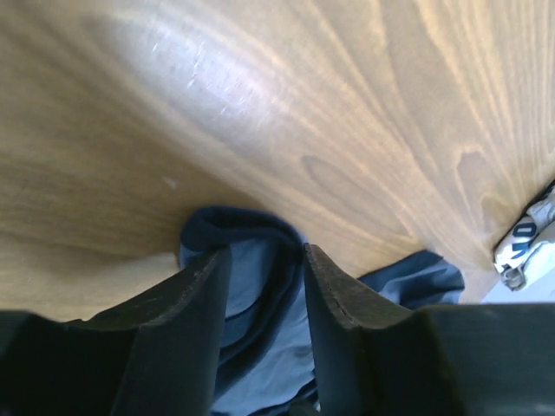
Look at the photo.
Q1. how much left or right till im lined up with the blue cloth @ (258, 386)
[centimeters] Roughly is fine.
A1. left 1

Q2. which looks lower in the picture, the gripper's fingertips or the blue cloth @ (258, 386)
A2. the blue cloth @ (258, 386)

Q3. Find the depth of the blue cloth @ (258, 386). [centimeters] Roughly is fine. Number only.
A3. 25

